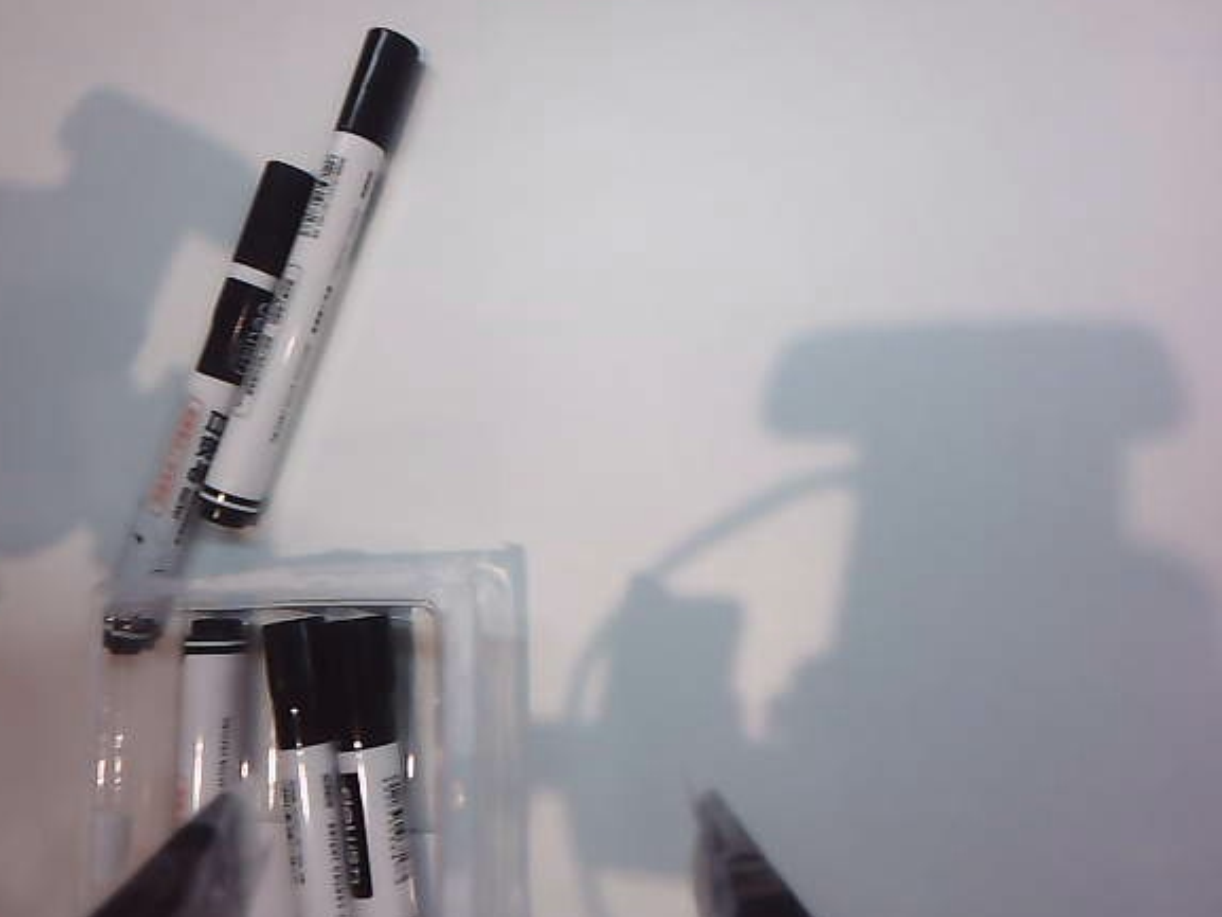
**Question:** Hey, how wide's the marker @ (278, 378)? Roughly is fine.
**Answer:** 16mm

**Question:** real length of the marker @ (278, 378)?
[A] 240mm
[B] 143mm
**Answer:** [B]

**Question:** Depth to the marker @ (278, 378), please.
[A] 266mm
[B] 575mm
[C] 123mm
[D] 1243mm
**Answer:** [A]

